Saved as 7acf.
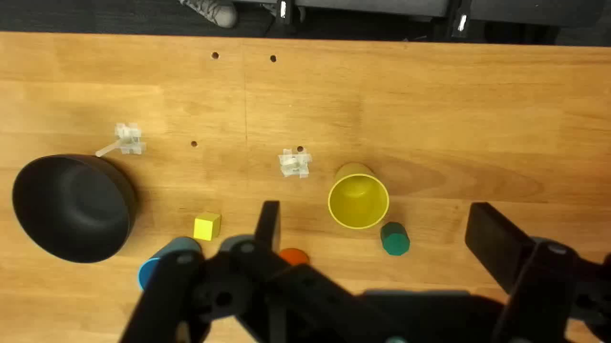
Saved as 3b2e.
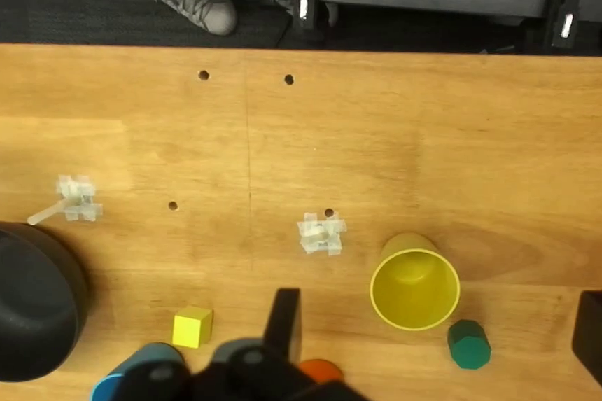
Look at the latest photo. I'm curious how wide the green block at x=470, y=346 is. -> 3.9cm
